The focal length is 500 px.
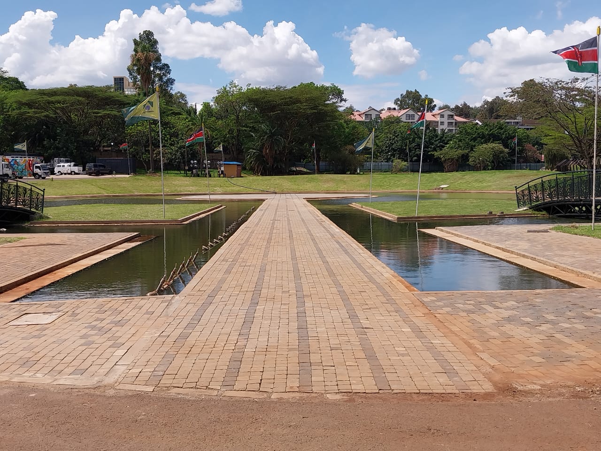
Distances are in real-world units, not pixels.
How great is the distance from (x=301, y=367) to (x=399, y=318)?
2279mm

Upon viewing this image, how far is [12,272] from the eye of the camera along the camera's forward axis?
1025 centimetres

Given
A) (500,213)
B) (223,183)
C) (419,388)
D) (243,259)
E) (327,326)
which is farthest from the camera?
(223,183)

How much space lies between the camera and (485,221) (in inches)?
837

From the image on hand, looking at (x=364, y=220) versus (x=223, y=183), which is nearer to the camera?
(x=364, y=220)

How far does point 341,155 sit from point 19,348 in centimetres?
7180

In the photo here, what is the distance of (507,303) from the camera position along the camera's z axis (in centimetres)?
772

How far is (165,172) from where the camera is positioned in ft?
225

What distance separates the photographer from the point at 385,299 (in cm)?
809

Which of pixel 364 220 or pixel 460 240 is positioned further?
pixel 364 220

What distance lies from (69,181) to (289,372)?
4823cm

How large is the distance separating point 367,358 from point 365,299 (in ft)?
8.89

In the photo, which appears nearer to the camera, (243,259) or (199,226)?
(243,259)

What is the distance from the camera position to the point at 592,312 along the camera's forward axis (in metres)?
7.14

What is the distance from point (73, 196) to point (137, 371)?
3964cm

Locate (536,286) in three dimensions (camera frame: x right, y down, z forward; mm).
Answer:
(4450, 1145, 9344)

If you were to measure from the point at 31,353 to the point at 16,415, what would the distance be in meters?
1.62

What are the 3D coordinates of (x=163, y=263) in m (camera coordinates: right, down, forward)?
(-3.33, 0.92, 12.06)

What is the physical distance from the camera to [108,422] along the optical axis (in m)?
4.08

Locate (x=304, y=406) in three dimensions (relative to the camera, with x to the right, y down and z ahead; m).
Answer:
(0.04, 1.59, 4.36)

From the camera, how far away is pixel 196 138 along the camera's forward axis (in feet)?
106

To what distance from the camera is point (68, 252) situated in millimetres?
12953

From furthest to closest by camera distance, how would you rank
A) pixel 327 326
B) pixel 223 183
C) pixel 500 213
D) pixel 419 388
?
pixel 223 183 → pixel 500 213 → pixel 327 326 → pixel 419 388
